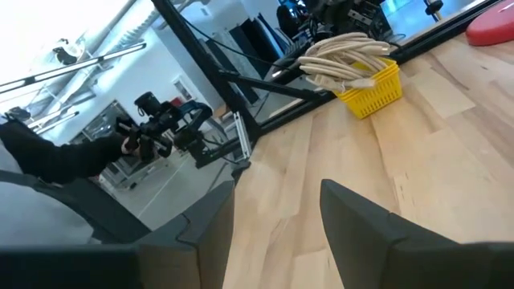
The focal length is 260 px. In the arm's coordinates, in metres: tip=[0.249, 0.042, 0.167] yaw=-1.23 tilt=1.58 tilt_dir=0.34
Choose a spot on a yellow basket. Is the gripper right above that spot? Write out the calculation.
Yellow basket: pixel (365, 100)
Spot straight below the gripper: below the picture
Offset right in the picture ≈ 0.146 m
Offset up in the picture ≈ 0.401 m
Picture right, in the arm's axes = (cos(yaw), sin(yaw)) = (cos(-1.23), sin(-1.23)) = (0.334, -0.942)
Picture up, in the arm's axes = (-sin(yaw), cos(yaw)) = (0.942, 0.334)
Move = offset right · picture right + offset up · picture up = 0.146 · (0.334, -0.942) + 0.401 · (0.942, 0.334) = (0.427, -0.004) m
Target = tip + move = (0.249, 0.042) + (0.427, -0.004) = (0.676, 0.038) m
Distance to move = √(0.427² + (-0.004)²) = 0.427 m
Lined up (within 0.02 m)? 0.427 ≥ 0.02, so no
